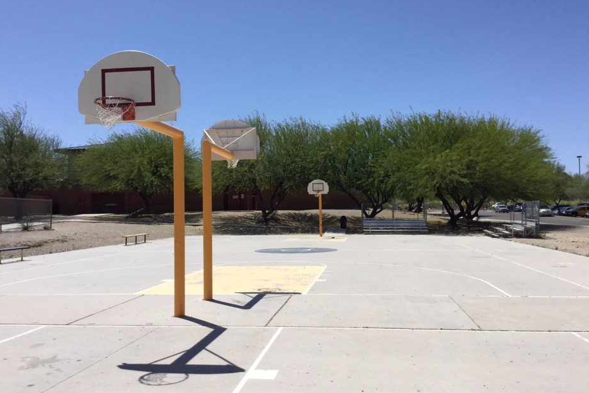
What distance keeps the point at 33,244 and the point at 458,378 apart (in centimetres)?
2392

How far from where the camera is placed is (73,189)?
56254mm

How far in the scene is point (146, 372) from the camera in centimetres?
596

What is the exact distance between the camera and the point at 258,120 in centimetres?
4020

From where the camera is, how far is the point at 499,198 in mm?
35300

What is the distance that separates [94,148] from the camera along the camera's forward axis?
4634cm

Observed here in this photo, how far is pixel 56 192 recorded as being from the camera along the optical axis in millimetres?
57047

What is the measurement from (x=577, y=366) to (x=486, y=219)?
48647 millimetres

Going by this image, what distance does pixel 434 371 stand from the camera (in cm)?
586

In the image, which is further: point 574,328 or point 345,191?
point 345,191

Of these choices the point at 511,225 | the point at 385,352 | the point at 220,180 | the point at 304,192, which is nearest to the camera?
the point at 385,352

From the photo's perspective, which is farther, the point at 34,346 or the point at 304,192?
the point at 304,192

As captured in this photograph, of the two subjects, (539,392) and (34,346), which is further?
(34,346)

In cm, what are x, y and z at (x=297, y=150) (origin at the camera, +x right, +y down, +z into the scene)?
(27, -352, 3834)

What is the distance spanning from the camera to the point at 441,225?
40659 millimetres

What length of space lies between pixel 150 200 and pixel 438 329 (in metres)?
50.4

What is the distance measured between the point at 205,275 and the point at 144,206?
161 feet

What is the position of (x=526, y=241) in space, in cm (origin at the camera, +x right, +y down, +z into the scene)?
(1247, 242, 2672)

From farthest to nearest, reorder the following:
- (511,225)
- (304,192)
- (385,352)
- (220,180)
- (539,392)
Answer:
(304,192), (220,180), (511,225), (385,352), (539,392)

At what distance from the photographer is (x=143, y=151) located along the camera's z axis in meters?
43.7

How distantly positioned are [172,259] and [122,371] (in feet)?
40.7

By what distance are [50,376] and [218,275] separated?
806cm

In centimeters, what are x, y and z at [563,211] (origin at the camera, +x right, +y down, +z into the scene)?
(3610, 195, 6657)
